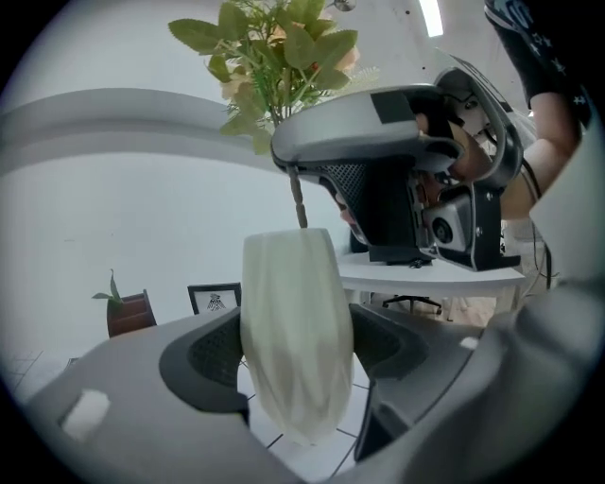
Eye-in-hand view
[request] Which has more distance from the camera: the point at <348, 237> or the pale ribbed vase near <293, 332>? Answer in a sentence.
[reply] The point at <348, 237> lies farther out.
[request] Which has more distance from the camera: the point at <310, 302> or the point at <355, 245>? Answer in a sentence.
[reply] The point at <355, 245> lies farther out.
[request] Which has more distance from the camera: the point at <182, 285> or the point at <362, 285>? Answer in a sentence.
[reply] The point at <362, 285> lies farther out.
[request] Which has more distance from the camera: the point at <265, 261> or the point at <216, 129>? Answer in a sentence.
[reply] The point at <216, 129> lies farther out.
